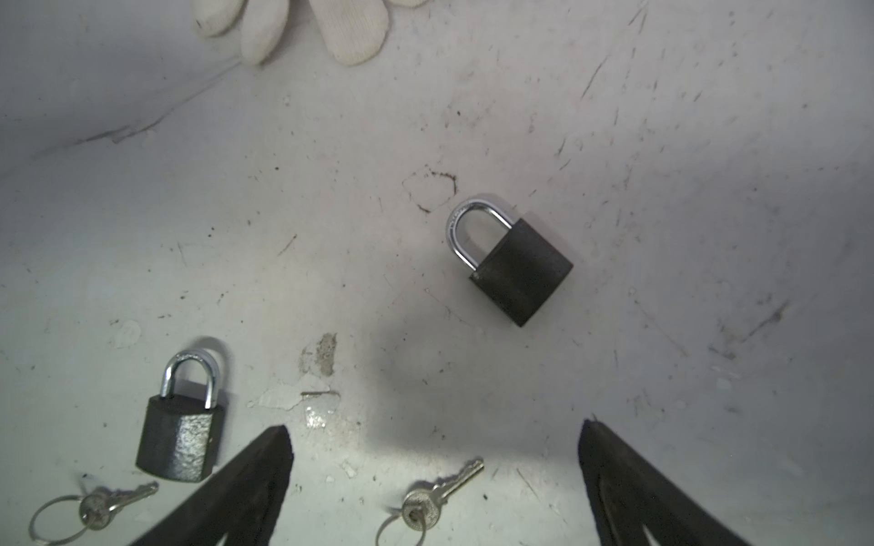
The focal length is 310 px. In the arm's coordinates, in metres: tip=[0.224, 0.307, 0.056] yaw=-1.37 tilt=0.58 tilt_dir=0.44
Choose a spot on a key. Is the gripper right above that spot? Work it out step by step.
Key: at (437, 494)
Going straight down, the gripper lands at: (442, 397)
Offset right in the picture ~ -0.002 m
Offset up in the picture ~ -0.037 m
Picture right, in the arm's axes = (cos(yaw), sin(yaw)) = (cos(-1.37), sin(-1.37)) = (0.199, -0.980)
Picture up, in the arm's axes = (-sin(yaw), cos(yaw)) = (0.980, 0.199)
Move = offset right * picture right + offset up * picture up = -0.002 * (0.199, -0.980) + (-0.037) * (0.980, 0.199) = (-0.037, -0.005) m
Target = tip + move = (0.224, 0.307) + (-0.037, -0.005) = (0.187, 0.302) m
Distance to move = sqrt((-0.037)**2 + (-0.005)**2) = 0.037 m
Lined up (within 0.02 m)? 0.037 >= 0.02, so no
